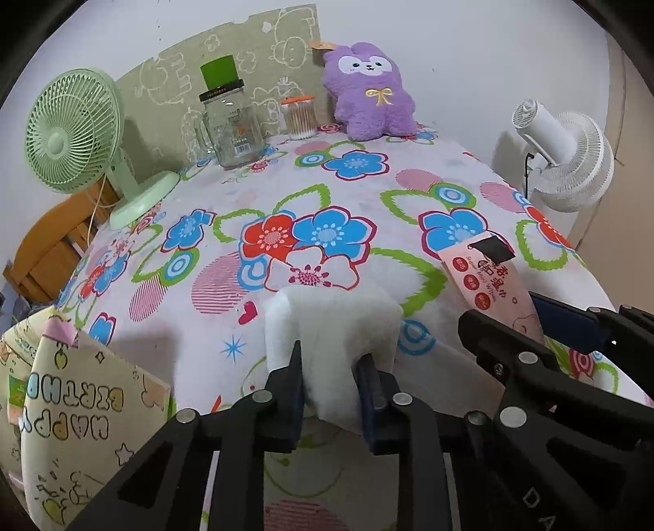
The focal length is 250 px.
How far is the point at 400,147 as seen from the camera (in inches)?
12.24

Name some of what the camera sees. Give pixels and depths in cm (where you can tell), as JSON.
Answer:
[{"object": "white wet wipe", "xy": [339, 323], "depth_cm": 10.0}, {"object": "cotton-swab tub", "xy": [300, 116], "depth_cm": 35.4}, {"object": "flowered tablecloth", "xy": [327, 196], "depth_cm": 24.2}, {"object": "purple plush toy", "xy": [370, 90], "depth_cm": 29.5}, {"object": "birthday gift bag", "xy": [74, 428]}, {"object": "green fan", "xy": [77, 135]}]

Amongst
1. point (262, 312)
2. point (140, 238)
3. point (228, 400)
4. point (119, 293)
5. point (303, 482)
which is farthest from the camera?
point (140, 238)

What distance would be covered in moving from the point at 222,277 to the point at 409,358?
0.152 metres

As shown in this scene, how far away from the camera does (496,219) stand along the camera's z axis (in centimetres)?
18.9

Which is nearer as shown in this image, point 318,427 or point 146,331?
point 318,427

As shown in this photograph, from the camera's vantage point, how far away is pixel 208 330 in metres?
0.160

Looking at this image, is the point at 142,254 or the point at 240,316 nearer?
the point at 240,316

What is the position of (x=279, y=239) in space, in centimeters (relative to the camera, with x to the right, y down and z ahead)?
(-4.2, -3.9, 20.9)

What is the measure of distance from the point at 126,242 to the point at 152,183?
157 mm

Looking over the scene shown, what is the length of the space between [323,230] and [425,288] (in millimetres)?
97

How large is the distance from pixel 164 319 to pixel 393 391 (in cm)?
18.2

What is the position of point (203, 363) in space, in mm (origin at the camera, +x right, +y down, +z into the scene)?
(-82, 51, 144)

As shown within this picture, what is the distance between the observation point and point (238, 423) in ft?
0.203

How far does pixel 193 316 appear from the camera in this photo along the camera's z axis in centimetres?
17.0

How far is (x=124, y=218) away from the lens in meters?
0.320

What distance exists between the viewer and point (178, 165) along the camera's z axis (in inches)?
17.21

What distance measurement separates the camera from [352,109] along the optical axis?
316mm
